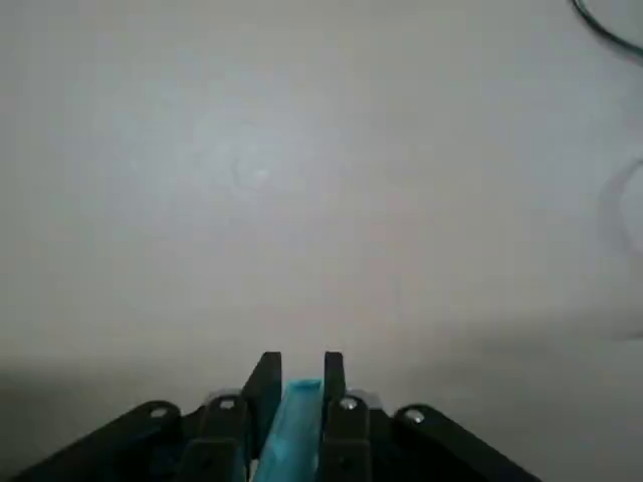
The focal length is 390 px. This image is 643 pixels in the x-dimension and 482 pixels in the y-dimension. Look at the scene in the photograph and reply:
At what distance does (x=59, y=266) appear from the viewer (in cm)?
46.9

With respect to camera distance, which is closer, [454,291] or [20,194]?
[454,291]

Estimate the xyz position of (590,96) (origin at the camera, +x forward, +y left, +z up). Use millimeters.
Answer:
(400, -276, 155)

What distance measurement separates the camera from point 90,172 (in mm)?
460

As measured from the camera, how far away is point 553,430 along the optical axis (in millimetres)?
418

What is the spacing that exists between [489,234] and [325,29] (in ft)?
0.939

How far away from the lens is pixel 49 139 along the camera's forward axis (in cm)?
46.4

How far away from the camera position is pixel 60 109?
0.461m

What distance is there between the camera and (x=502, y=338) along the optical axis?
0.419 meters

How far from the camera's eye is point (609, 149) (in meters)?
0.400

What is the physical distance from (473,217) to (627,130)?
17.7 cm

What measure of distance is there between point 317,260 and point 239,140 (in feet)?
0.532

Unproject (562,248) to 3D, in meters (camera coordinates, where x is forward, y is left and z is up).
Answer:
(0.409, -0.253, -0.002)

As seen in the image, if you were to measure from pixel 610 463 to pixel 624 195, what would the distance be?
285 millimetres

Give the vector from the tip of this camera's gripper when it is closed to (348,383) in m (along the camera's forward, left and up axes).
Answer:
(0.283, -0.036, -0.103)

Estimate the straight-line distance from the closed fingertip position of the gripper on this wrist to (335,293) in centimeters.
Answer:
28.1

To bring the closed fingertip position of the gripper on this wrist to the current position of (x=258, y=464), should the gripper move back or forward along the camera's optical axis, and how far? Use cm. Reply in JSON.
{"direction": "back", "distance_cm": 3.7}

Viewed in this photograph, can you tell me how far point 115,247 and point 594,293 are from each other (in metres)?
0.538

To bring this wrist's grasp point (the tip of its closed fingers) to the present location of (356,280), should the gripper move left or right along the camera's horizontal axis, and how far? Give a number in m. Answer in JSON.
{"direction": "right", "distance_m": 0.045}

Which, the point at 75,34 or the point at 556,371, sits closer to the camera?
the point at 556,371

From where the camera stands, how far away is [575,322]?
41.1 centimetres

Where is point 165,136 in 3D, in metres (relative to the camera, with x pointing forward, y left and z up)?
(0.448, 0.183, 0.128)

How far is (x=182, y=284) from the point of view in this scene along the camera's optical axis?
1.489ft

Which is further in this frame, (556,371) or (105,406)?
(105,406)

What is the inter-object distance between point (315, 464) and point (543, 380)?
1.274 ft
